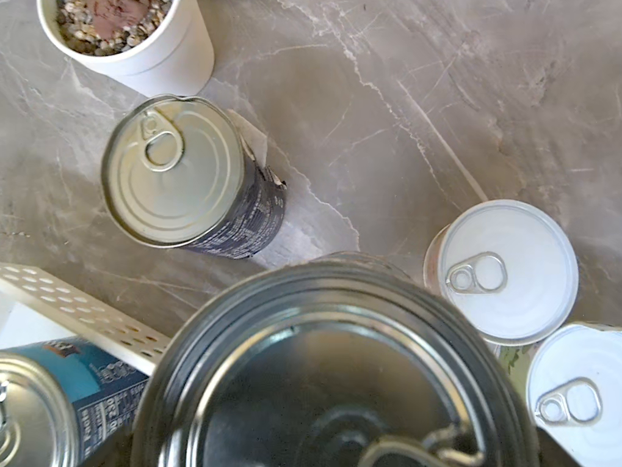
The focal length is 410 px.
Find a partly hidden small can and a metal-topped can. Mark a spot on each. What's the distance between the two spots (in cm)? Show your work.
Partly hidden small can: at (14, 413), depth ≈ 19.2 cm
Metal-topped can: at (190, 191), depth ≈ 20.7 cm
Gap in the image plane ≈ 12.4 cm
Depth gap = 20.7 − 19.2 = 1.5 cm
Straight-line distance = √(gap in the image plane² + depth gap²) = √(12.4² + 1.5²) = 12.5 cm
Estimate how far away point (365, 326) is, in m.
0.081
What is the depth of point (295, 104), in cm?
32.3
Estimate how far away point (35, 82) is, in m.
0.344
